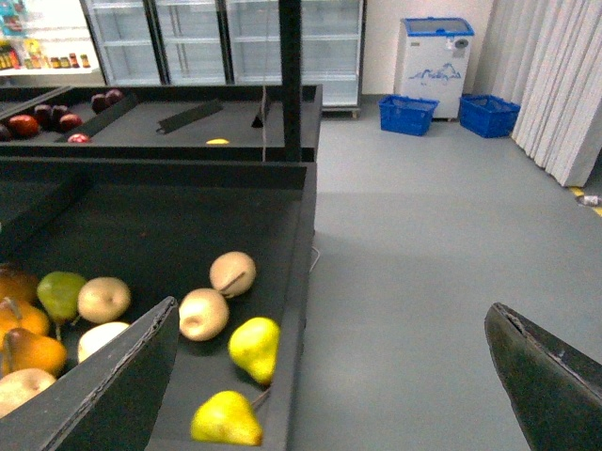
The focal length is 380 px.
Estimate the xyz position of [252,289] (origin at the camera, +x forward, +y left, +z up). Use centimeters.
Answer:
(67.5, 8.8, -10.8)

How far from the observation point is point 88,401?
0.212 ft

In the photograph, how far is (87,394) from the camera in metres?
0.07

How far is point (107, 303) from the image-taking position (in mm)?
600

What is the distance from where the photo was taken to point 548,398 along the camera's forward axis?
0.08m

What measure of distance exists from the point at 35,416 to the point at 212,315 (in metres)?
0.53

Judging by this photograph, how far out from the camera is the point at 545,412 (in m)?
0.08

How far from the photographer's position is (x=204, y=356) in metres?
0.56

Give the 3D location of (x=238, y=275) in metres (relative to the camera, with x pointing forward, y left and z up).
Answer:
(0.646, 0.108, -0.079)

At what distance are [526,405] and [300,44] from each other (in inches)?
33.46

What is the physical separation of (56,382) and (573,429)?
98mm

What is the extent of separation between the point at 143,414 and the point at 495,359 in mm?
86

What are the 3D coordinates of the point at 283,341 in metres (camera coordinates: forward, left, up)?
(0.458, 0.022, -0.137)

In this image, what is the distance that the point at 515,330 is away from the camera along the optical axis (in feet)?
0.28

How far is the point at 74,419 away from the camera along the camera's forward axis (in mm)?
61

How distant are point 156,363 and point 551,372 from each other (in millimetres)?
85

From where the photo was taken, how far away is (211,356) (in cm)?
56.5
